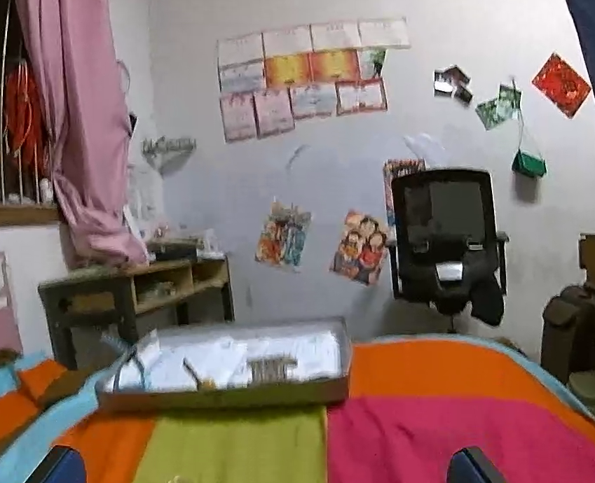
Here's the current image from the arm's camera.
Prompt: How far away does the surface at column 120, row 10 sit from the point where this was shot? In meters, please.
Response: I'd say 2.221 m.

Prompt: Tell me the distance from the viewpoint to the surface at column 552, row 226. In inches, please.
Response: Around 87.3 in.

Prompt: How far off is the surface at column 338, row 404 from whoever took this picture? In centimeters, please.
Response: Somewhere near 48.9 cm.

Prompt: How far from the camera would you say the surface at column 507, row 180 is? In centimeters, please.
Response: Roughly 226.3 cm.

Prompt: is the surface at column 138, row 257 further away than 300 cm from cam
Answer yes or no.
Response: no

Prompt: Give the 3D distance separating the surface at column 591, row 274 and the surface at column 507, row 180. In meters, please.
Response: Around 0.934 m, point to point.

